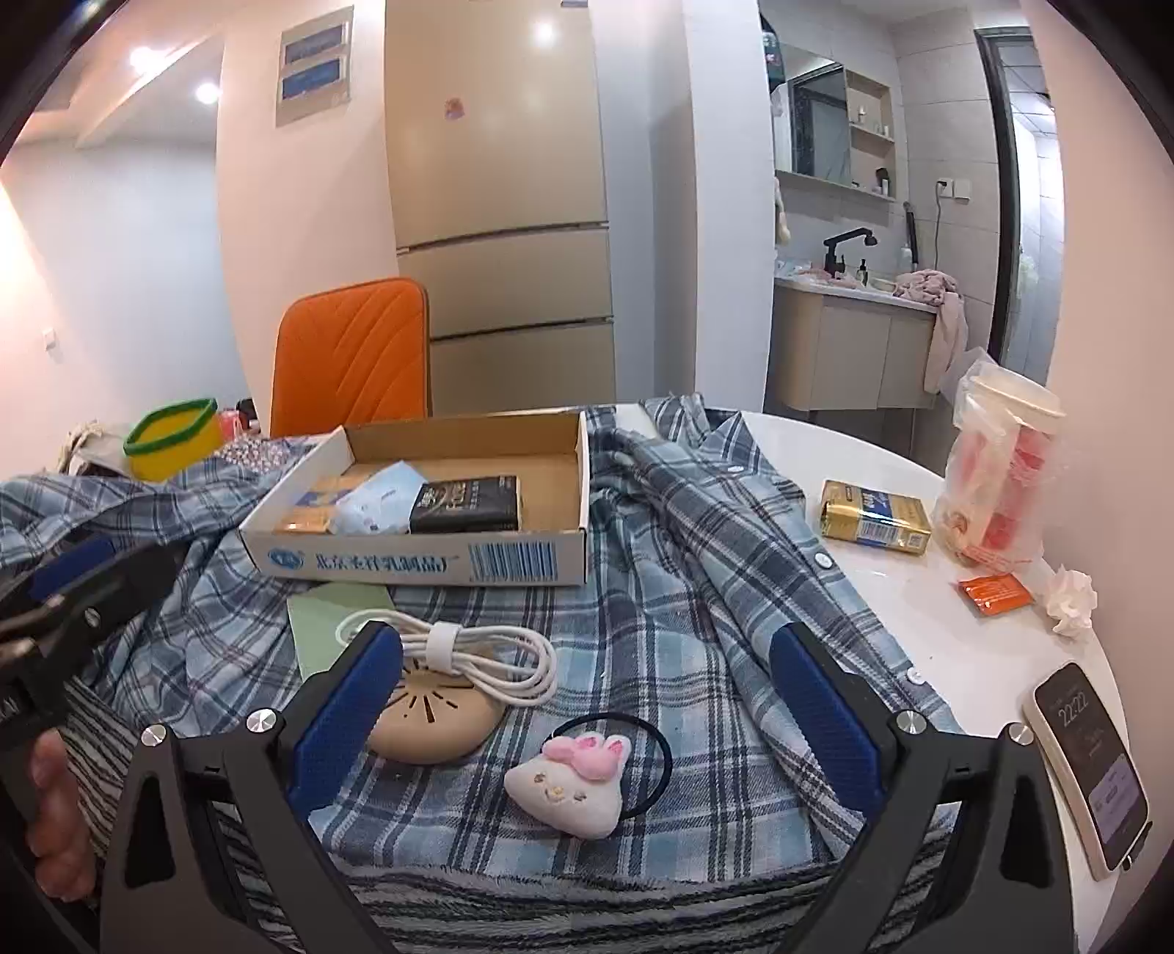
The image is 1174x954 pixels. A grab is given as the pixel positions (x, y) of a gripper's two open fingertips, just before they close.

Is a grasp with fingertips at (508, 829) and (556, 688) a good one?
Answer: No

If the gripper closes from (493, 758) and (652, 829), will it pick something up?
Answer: Yes

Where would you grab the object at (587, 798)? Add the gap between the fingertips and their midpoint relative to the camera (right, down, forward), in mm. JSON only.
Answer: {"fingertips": [[488, 809], [659, 746]], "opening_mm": 76, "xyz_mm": [-5, 117, 158]}

